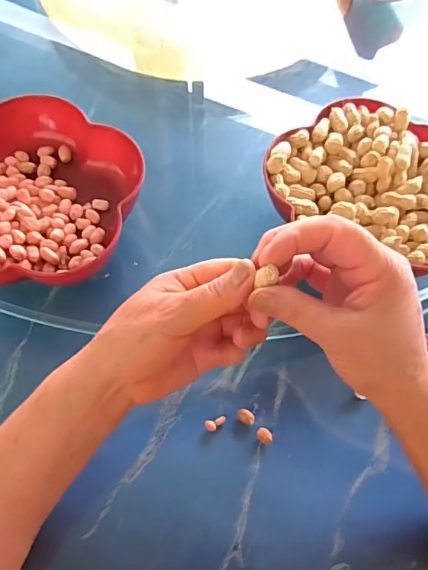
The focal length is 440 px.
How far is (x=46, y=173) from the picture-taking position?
0.43 meters

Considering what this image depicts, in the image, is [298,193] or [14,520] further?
[298,193]

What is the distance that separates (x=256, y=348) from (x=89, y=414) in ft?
0.55

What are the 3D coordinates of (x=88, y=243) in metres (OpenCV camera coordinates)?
(-0.102, -0.026, 0.387)

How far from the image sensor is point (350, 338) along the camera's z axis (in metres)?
0.24

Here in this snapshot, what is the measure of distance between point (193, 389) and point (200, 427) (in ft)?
0.11

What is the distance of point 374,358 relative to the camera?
240mm

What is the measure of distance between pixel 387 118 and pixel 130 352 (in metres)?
0.32

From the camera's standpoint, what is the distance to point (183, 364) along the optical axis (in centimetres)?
29.7

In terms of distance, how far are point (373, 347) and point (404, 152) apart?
0.22 m

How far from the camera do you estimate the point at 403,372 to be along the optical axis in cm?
23.8

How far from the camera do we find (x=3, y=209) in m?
0.38

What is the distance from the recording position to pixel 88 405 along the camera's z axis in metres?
0.27

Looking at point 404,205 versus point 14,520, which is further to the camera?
point 404,205

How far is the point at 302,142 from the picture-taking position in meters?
0.42

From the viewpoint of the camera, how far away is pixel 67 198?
1.359ft

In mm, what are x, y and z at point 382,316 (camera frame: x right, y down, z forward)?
(90, 20, 235)

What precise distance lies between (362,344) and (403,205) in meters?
0.19

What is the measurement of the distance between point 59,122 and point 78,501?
1.046 feet

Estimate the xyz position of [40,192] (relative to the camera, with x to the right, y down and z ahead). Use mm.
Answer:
(-146, -68, 410)
